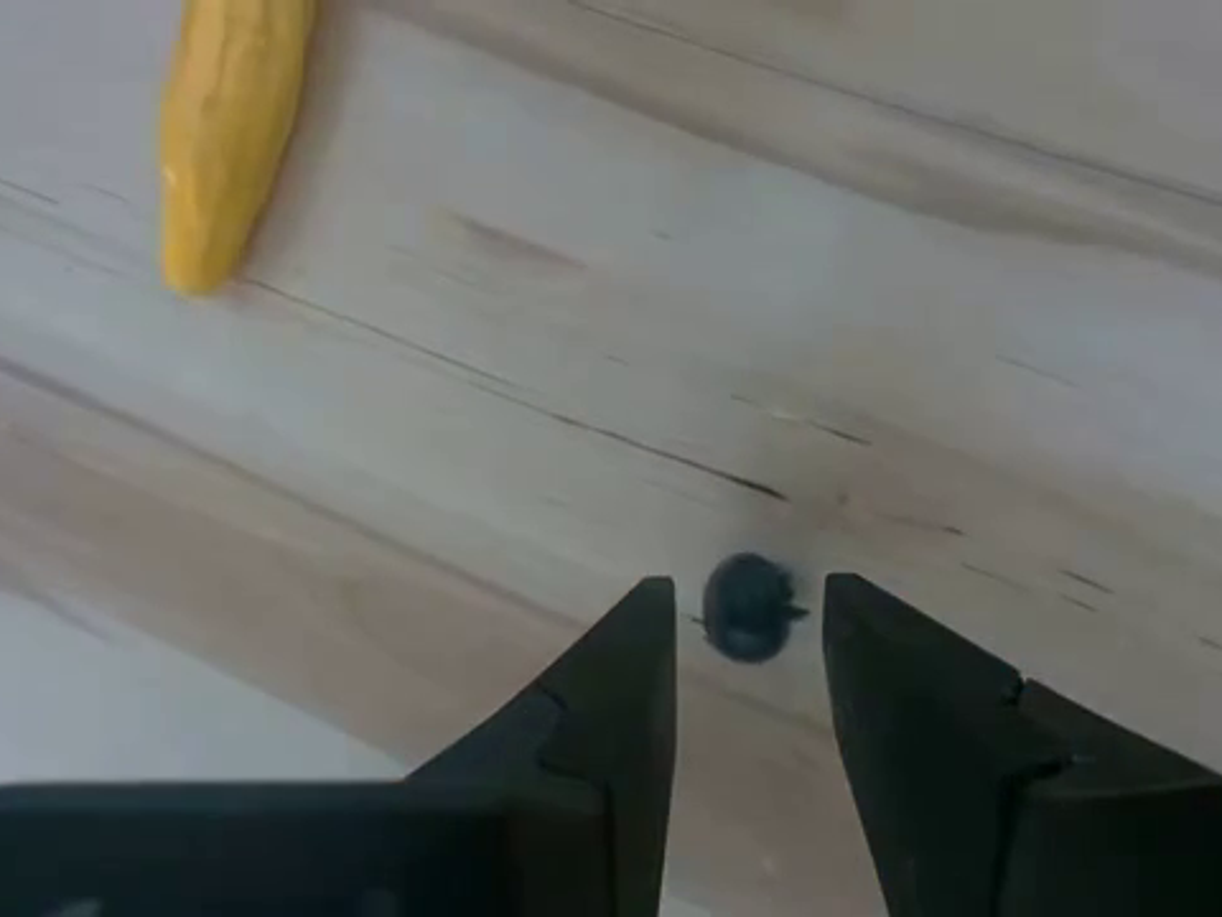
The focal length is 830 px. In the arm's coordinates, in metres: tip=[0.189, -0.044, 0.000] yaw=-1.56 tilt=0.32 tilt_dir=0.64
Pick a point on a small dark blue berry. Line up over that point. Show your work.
Small dark blue berry: at (744, 607)
Where the gripper would land: (762, 583)
Gap right in the image ~ -0.003 m
Gap up in the image ~ -0.003 m
Image right, in the arm's axes = (cos(yaw), sin(yaw)) = (cos(-1.56), sin(-1.56)) = (0.011, -1.000)
Image up, in the arm's axes = (-sin(yaw), cos(yaw)) = (1.000, 0.011)
Move = gap right * image right + gap up * image up = -0.003 * (0.011, -1.000) + (-0.003) * (1.000, 0.011) = (-0.003, 0.003) m
New position = tip + move = (0.189, -0.044) + (-0.003, 0.003) = (0.186, -0.041) m
Distance to move = sqrt((-0.003)**2 + 0.003**2) = 0.004 m
Lined up already (within 0.02 m)? 0.004 < 0.02, so yes
